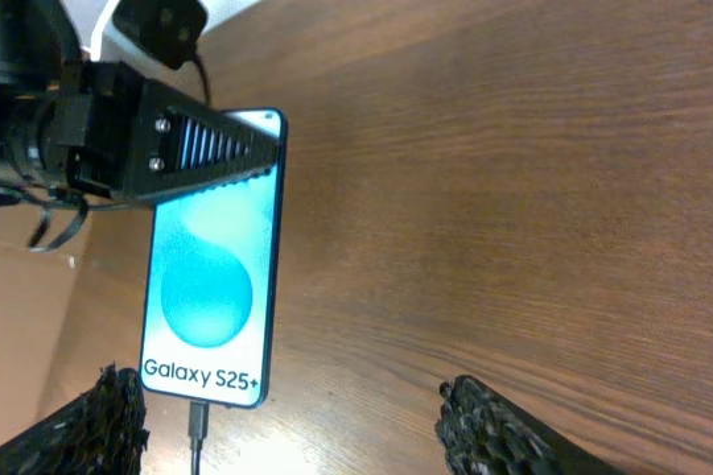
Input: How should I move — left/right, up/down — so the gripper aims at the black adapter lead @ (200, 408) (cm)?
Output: 5.6 centimetres to the left / 11.5 centimetres down.
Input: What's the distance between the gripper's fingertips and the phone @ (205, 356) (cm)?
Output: 14.5 centimetres.
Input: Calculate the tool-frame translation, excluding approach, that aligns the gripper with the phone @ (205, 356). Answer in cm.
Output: 5.1 centimetres to the left / 8.2 centimetres down.
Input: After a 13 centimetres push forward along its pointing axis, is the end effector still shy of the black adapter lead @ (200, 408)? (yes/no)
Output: No.
